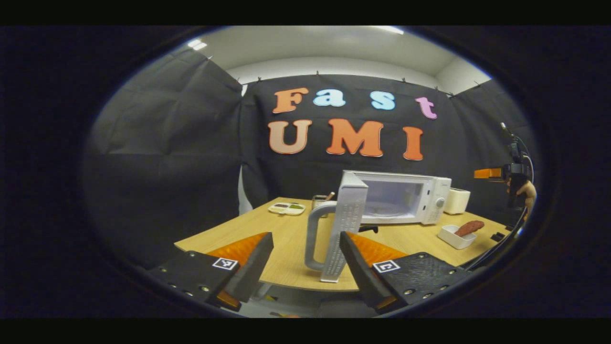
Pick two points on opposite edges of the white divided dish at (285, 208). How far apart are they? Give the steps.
Physical size: about 18.2 cm
Edges: (268, 208), (304, 209)
Apparent size = sqrt((304 - 268)^2 + (209 - 208)^2) = 36 px
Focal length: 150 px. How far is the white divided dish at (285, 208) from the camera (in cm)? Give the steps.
Depth = focal length * physical size / apparent size = 150 * 18.2 / 36 = 75.8 cm
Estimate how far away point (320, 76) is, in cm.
105.8
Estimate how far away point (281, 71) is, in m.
1.328
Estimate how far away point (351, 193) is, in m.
0.178
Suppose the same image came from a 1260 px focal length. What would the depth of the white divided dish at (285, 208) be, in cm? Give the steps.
Depth = focal length * physical size / apparent size = 1260 * 18.2 / 36 = 637.0 cm
